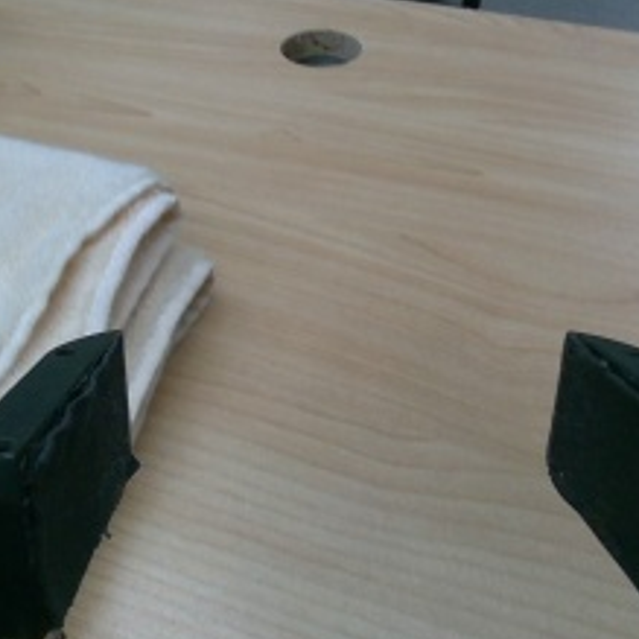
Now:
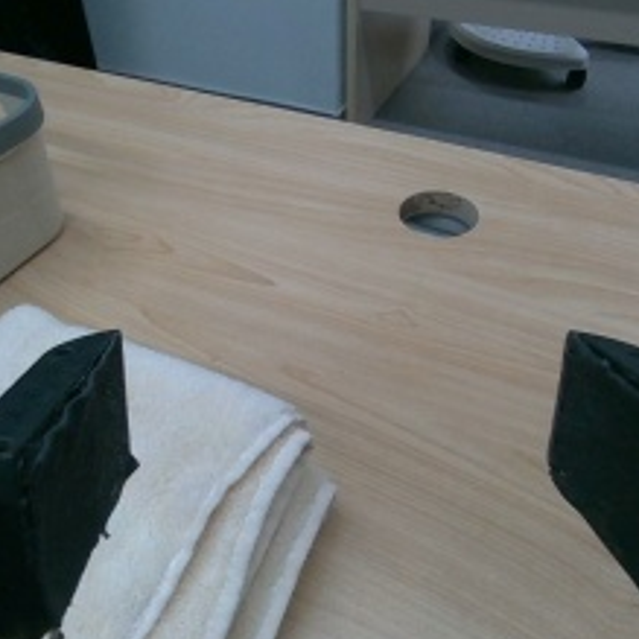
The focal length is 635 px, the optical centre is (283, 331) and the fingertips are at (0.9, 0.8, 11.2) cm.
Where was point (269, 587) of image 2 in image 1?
[140, 347]
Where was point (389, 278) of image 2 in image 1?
[271, 104]
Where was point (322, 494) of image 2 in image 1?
[197, 268]
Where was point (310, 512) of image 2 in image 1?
[184, 281]
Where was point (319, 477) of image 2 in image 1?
[192, 252]
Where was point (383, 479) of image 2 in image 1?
[265, 268]
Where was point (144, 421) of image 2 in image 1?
out of view
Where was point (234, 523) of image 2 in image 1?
[94, 275]
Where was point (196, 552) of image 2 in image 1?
[48, 305]
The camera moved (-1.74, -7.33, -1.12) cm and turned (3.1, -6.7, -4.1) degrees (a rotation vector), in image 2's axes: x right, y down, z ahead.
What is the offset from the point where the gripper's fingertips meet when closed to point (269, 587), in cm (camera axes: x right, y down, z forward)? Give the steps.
In image 1: (140, 347)
Lens distortion: small
Corrected for the turn = (140, 347) rotated by (-3.1, 6.7, 4.1) degrees = (214, 373)
Parallax in y = 373 - 587 = -214 px
Pixels from centre = 373 - 331 = 42 px
Depth = (focal length · move down - pixels from centre · move ahead) / parallax = (635 · (-7.33) - 42 · (-1.12)) / (-214) = (-4654.55 - (-47.04)) / (-214) = -4607.51 / (-214) = 21.5 cm
Right of the camera = (x - centre x) · depth / focal length = (269 - 283) · 21.5 / 635 = -0.5 cm
Down from the camera = (y - centre y) · depth / focal length = (587 - 331) · 21.5 / 635 = 8.7 cm
From the fingertips = (right, down, depth) - fingertips = (-0.5, 8.7, 21.5) - (0.9, 0.8, 11.2) = (-1.4, 7.9, 10.3) cm
Is that point where the fingertips would close? no
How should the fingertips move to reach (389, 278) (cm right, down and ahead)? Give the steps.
In image 1: (271, 104)
Lens distortion: small
Corrected for the turn = (271, 104) rotated by (-3.1, 6.7, 4.1) degrees = (360, 143)
Parallax in y = 143 - 278 = -135 px
Pixels from centre = 143 - 331 = -188 px
Depth = (focal length · move down - pixels from centre · move ahead) / parallax = (635 · (-7.33) - (-188) · (-1.12)) / (-135) = (-4654.55 - 210.56) / (-135) = -4865.11 / (-135) = 36.0 cm
Right of the camera = (x - centre x) · depth / focal length = (389 - 283) · 36.0 / 635 = 6.0 cm
Down from the camera = (y - centre y) · depth / focal length = (278 - 331) · 36.0 / 635 = -3.0 cm
From the fingertips = (right, down, depth) - fingertips = (6.0, -3.0, 36.0) - (0.9, 0.8, 11.2) = (5.1, -3.8, 24.8) cm
Is that point where the fingertips would close? no
